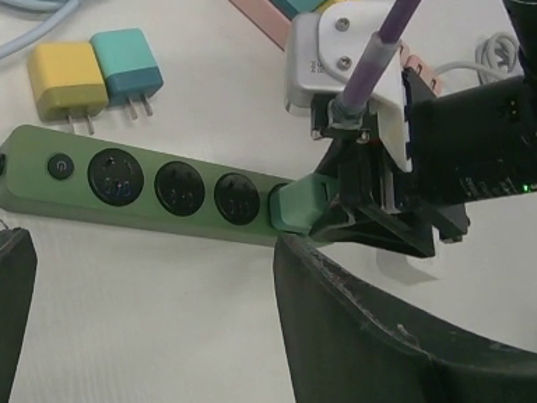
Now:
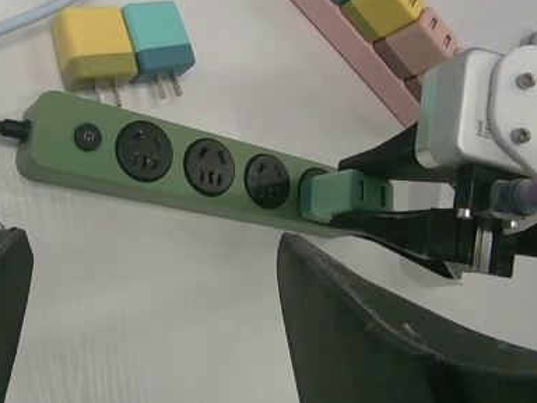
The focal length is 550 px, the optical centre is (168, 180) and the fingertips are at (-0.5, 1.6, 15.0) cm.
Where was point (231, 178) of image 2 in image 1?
[201, 197]
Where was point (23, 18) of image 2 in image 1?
out of view
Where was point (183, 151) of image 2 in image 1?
[154, 175]
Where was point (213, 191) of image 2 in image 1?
[185, 211]
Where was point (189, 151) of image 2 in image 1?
[159, 175]
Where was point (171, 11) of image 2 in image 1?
[138, 38]
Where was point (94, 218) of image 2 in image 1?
[72, 245]
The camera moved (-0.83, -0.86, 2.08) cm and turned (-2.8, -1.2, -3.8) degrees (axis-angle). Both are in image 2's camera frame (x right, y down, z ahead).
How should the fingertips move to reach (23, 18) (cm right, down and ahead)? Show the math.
Match in image 1: out of view, so can't triangulate
Depth by eye ~ 30.8 cm
Right of the camera = (x - centre x) * depth / focal length = (23 - 168) * 30.8 / 550 = -8.1 cm
Down from the camera = (y - centre y) * depth / focal length = (18 - 180) * 30.8 / 550 = -9.1 cm
Offset = (right, down, depth) - fingertips = (-8.1, -9.1, 30.8) - (-0.5, 1.6, 15.0) = (-7.6, -10.7, 15.8) cm
Is that point where the fingertips would close? no
